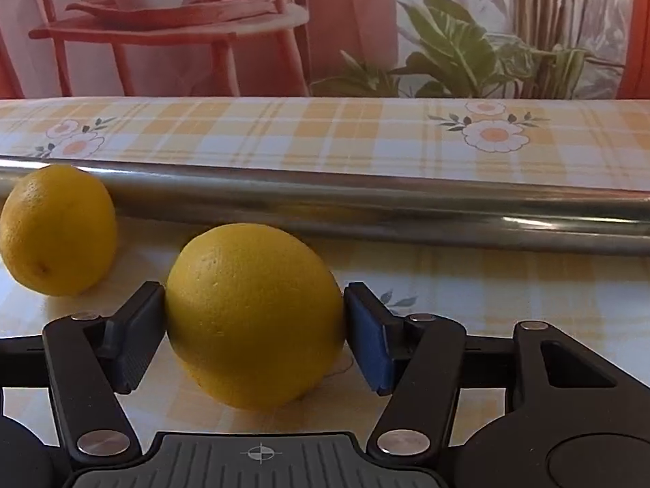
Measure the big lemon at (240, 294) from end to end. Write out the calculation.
Actual size ≈ 4.8 cm
Edge pixels: (201, 235), (305, 391)
Apparent size = √((305 − 201)² + (391 − 235)²) = 187 px
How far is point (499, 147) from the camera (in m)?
0.257
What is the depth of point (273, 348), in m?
0.115
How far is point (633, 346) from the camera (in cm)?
14.1
